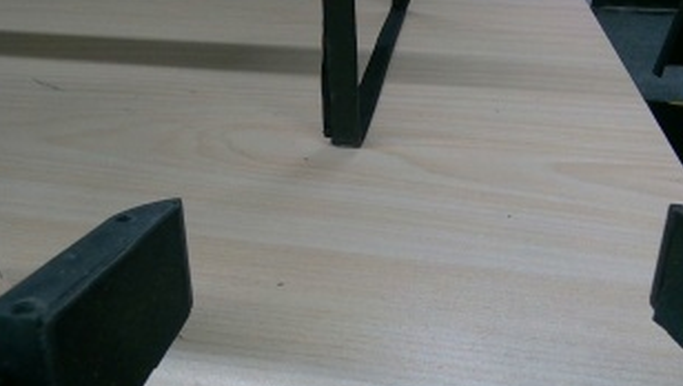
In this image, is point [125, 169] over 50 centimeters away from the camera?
Nope.
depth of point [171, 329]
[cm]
Looks like 8.6 centimeters.
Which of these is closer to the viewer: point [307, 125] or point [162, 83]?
I'd say point [307, 125].
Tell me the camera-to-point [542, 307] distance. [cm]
Roughly 15.2 centimeters from the viewpoint.
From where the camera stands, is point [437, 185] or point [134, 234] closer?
Point [134, 234] is closest.
